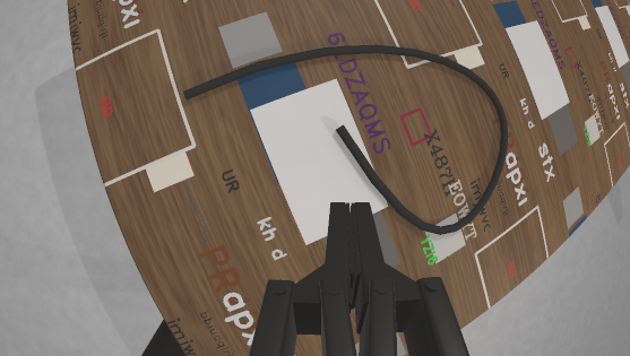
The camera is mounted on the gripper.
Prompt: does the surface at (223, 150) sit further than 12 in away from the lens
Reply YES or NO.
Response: NO

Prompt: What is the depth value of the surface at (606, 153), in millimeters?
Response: 268 mm

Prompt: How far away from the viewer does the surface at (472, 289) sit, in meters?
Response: 0.227 m

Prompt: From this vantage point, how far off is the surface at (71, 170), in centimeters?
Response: 95.2 cm

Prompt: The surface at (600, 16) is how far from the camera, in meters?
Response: 0.277 m

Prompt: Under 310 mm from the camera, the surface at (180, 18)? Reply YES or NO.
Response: YES

